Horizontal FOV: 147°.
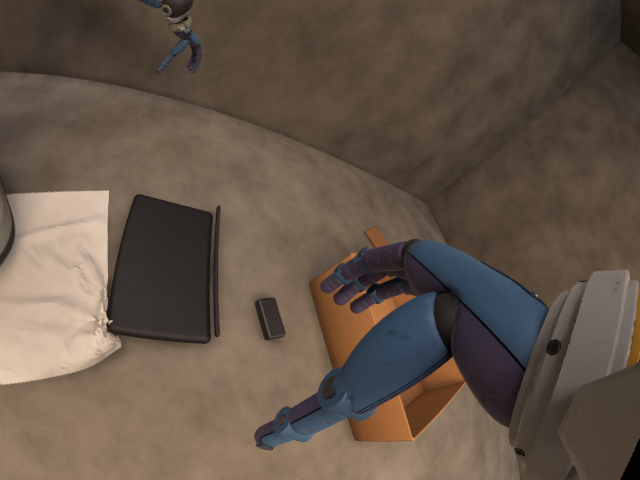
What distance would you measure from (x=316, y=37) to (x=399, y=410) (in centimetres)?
140.4

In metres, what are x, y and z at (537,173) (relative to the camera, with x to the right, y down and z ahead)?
(1.946, -0.595, 1.571)

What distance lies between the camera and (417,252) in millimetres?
112

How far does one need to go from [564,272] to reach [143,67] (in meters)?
3.033

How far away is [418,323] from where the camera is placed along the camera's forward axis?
77 mm

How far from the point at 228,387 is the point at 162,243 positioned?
0.401 meters

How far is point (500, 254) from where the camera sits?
5.984ft

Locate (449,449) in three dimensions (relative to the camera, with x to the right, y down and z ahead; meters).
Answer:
(0.642, 1.039, 0.803)

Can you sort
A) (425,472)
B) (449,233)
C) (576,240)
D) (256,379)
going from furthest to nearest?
(449,233) > (576,240) > (425,472) > (256,379)

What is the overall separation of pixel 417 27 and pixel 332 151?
0.931 metres

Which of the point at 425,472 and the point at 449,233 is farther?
the point at 449,233

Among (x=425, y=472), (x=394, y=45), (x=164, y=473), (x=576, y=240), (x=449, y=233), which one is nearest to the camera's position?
(x=164, y=473)

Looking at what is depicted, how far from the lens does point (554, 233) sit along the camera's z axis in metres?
1.440

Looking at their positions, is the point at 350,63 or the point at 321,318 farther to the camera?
the point at 350,63

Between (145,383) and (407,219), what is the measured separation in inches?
73.07

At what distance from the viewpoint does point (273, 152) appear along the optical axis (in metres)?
1.165

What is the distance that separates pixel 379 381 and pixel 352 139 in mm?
1573

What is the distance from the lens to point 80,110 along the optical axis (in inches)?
21.10

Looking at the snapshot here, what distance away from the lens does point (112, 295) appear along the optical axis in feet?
1.350

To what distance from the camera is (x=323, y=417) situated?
91 millimetres

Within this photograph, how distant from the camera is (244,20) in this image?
698 mm

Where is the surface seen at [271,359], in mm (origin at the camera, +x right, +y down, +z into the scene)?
(-134, 329, 624)

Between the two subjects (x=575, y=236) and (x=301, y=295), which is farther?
(x=575, y=236)
